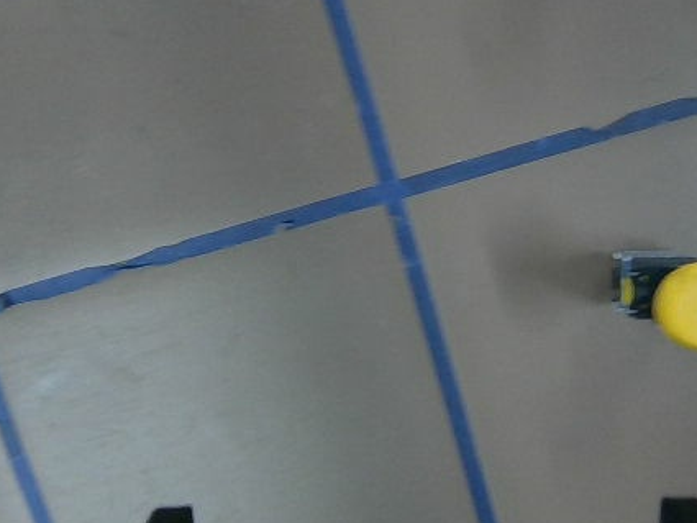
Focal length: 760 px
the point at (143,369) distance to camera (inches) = 16.3
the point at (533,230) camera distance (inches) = 15.5
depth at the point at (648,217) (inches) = 15.3
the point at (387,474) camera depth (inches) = 16.5
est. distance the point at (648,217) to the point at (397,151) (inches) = 5.3
